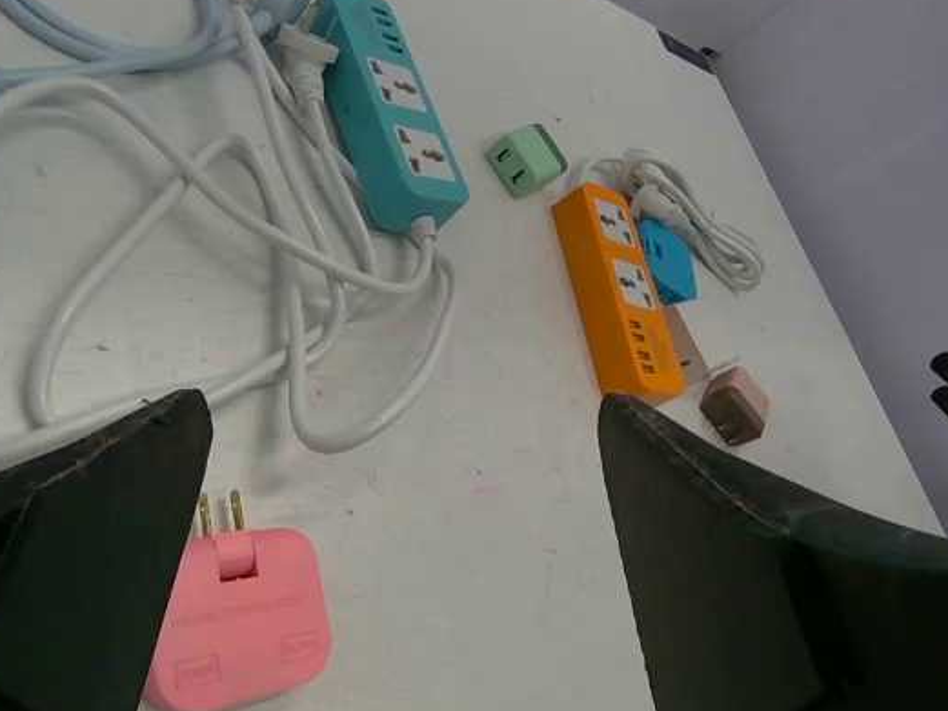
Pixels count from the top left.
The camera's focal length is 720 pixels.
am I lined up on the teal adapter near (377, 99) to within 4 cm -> no
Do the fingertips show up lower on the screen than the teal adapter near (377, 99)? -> yes
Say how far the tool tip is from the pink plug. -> about 14.2 cm
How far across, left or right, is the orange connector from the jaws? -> 13.2 cm right
